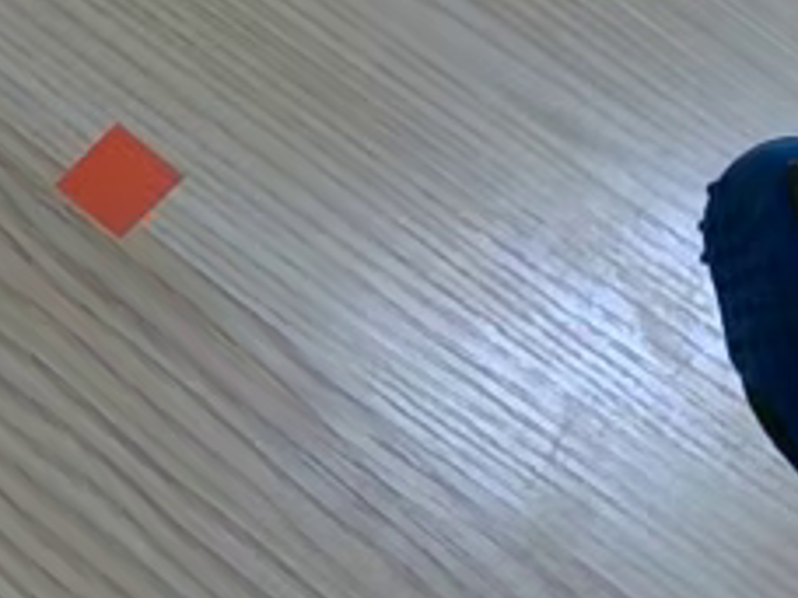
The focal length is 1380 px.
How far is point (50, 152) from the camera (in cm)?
29.7
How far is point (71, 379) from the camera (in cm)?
27.9
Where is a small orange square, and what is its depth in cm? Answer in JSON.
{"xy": [120, 176], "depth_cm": 29.8}
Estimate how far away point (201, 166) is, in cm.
30.1
